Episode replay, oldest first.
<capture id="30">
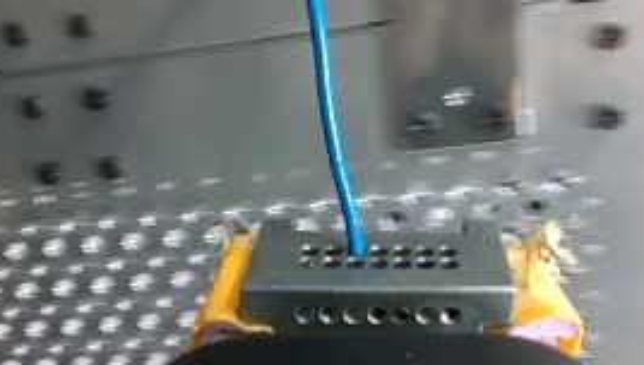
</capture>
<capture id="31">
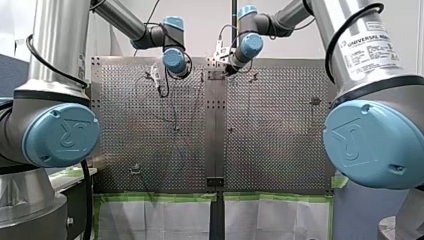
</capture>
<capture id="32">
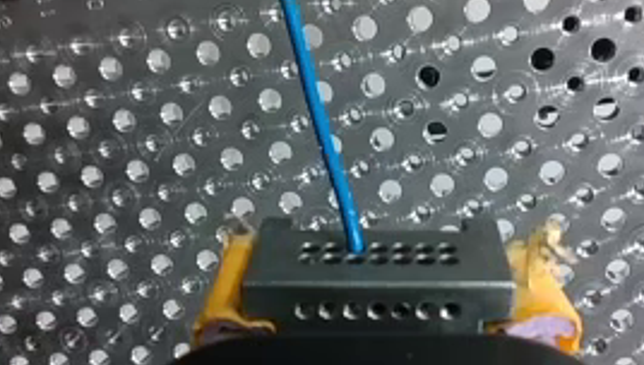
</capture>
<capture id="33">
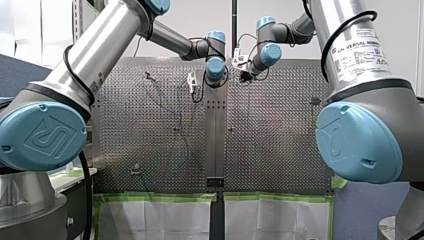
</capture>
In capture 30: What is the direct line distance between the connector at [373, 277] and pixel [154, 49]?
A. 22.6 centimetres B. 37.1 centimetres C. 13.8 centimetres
A. 22.6 centimetres
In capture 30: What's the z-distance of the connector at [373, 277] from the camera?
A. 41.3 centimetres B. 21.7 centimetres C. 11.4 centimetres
C. 11.4 centimetres
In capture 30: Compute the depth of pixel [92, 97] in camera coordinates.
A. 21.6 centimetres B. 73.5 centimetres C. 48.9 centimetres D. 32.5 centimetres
D. 32.5 centimetres
